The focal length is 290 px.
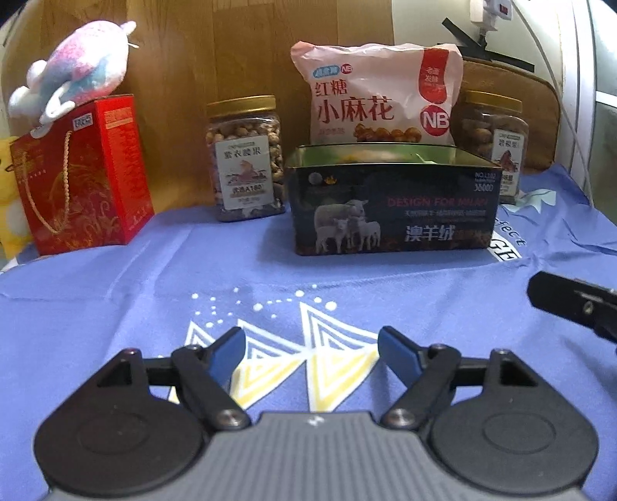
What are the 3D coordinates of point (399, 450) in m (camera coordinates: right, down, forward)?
(0.017, 0.038, 0.048)

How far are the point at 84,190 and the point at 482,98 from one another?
1.757ft

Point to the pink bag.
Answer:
[376, 100]

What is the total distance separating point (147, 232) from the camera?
0.321 m

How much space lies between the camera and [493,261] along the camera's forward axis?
0.776 ft

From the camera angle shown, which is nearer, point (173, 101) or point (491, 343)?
point (491, 343)

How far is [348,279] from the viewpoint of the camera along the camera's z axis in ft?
0.729

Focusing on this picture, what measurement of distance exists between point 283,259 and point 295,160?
106 millimetres

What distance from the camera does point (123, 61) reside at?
0.243 meters

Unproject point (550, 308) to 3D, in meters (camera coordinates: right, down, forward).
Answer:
(0.100, 0.019, 0.090)

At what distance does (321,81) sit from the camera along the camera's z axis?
1.007ft

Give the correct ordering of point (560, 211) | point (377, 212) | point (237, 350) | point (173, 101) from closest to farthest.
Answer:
point (237, 350), point (377, 212), point (560, 211), point (173, 101)

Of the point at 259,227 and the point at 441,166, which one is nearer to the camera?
the point at 441,166

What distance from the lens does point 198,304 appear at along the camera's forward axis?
200 mm

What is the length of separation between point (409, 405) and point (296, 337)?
11.8 centimetres

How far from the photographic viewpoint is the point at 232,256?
26.3 centimetres

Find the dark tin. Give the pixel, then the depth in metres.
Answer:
(393, 204), 0.235 metres

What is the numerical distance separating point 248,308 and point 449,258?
0.590 feet

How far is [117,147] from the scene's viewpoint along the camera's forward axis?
10.74 inches
